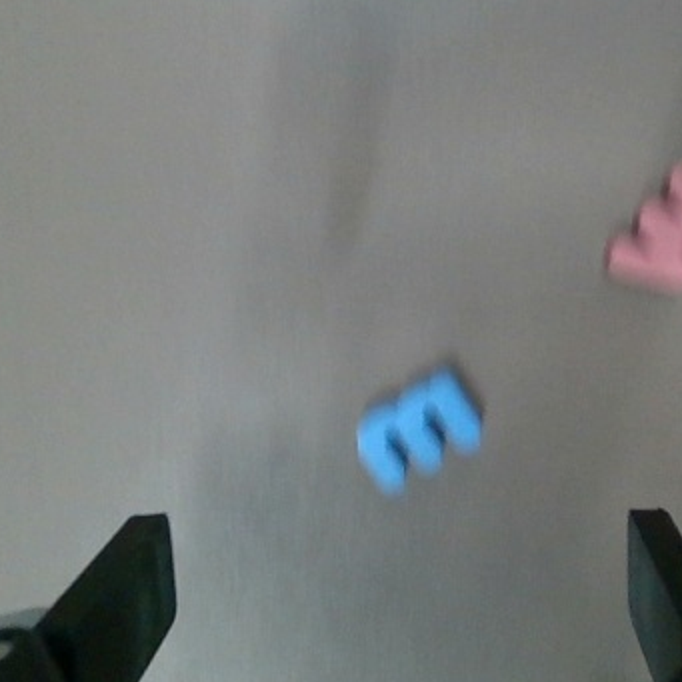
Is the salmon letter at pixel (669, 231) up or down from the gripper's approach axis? up
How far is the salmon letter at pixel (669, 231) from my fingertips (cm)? 11.8
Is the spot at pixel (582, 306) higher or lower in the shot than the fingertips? higher
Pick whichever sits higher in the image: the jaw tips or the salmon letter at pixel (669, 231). the salmon letter at pixel (669, 231)
